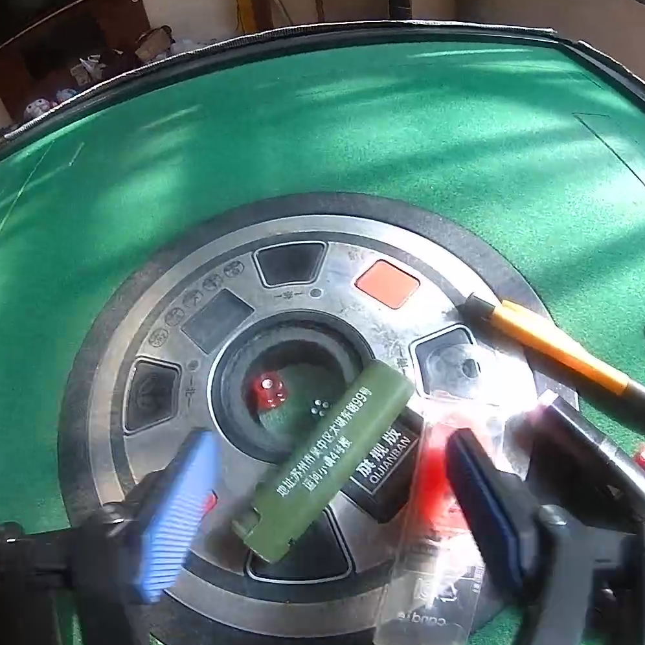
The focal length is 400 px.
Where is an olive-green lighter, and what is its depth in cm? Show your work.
Location: (329, 465)
Endpoints: (302, 442), (348, 480)
Size in pixels = sqrt((348 - 302)^2 + (480 - 442)^2) = 60 px
Actual size ≈ 2.0 cm
Depth = focal length * actual size / size in pixels = 400 * 2.0 / 60 = 13.3 cm
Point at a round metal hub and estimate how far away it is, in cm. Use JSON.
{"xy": [180, 348], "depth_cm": 16.6}
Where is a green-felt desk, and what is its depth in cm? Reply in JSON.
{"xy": [401, 140], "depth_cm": 24.0}
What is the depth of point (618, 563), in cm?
5.5
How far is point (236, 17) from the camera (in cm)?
160.5
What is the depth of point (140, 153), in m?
0.276
